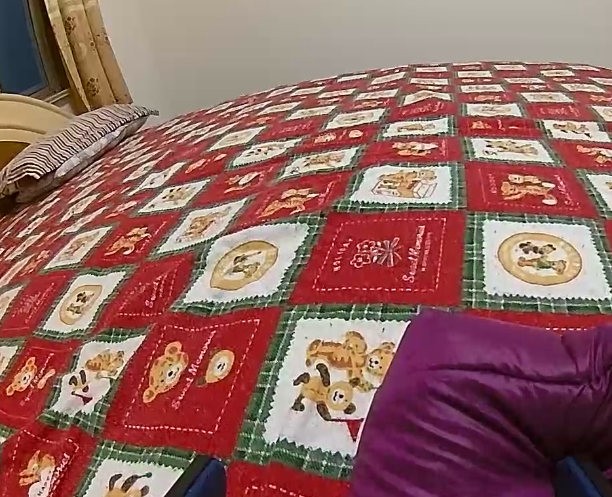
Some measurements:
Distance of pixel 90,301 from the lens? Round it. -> 33 cm
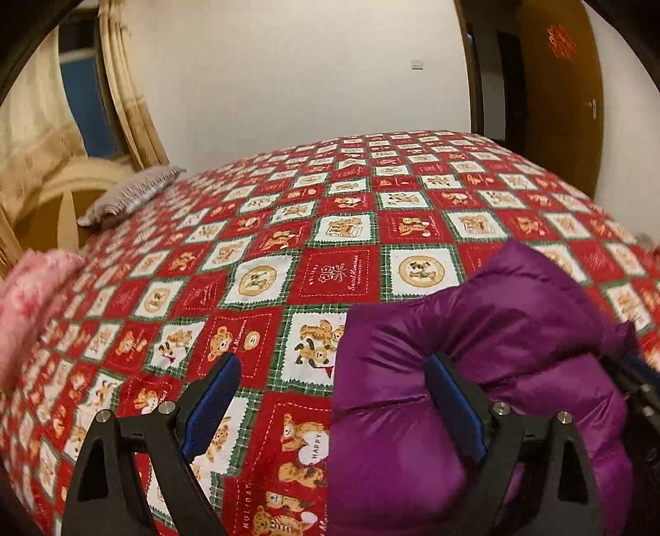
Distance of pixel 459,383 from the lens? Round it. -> 8 cm
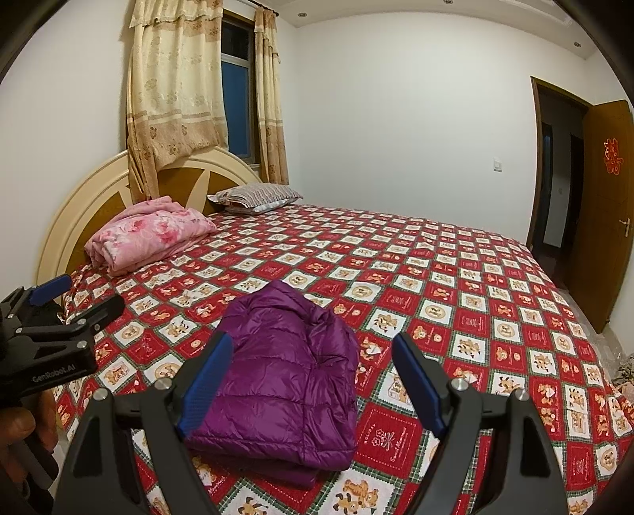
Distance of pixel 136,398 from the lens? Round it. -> 7 cm
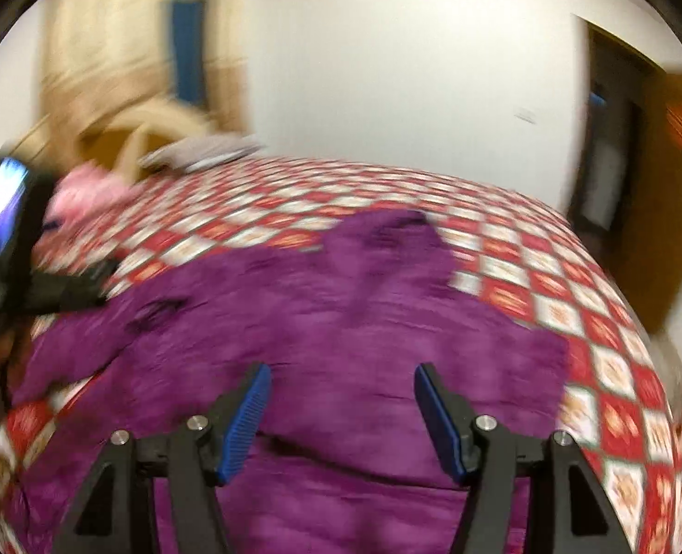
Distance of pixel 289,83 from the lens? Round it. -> 186 cm
